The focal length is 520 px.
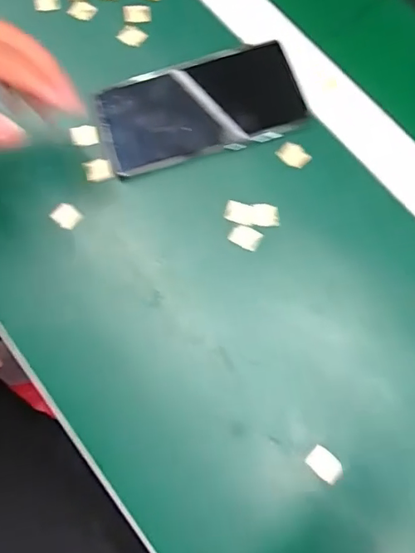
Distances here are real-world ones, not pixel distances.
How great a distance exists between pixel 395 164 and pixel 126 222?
0.716ft

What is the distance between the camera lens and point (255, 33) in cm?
40.8

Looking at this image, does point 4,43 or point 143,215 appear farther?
point 143,215

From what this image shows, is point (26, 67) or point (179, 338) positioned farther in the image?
point (179, 338)

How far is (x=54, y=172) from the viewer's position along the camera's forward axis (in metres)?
0.396

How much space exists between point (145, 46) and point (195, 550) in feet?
1.230

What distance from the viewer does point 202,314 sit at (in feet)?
1.302

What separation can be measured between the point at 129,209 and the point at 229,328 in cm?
11.6

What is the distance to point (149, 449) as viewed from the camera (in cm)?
39.4

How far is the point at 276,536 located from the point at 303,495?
0.105ft

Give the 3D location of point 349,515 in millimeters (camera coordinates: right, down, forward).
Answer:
(89, 152, 406)

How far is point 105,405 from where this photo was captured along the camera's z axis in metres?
0.395

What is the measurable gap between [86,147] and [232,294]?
0.161 metres

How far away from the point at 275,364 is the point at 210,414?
0.059 metres

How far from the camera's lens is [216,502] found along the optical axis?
39.7 centimetres

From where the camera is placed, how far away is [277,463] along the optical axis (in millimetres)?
400

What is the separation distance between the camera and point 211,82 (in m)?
0.402

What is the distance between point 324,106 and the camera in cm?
41.9

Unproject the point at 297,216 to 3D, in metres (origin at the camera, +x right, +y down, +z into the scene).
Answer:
(0.066, -0.051, 0.415)

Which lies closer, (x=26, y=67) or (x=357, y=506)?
(x=26, y=67)

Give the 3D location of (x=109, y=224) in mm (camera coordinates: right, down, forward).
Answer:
(-78, -43, 398)
